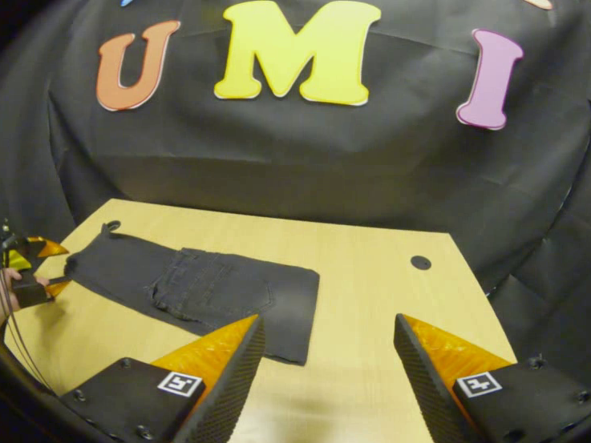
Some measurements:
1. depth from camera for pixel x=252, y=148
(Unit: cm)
Close to 59.4 cm.
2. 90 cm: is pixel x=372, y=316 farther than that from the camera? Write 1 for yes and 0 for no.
0
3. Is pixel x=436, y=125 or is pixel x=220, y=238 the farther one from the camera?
Pixel x=220, y=238, it's more distant.
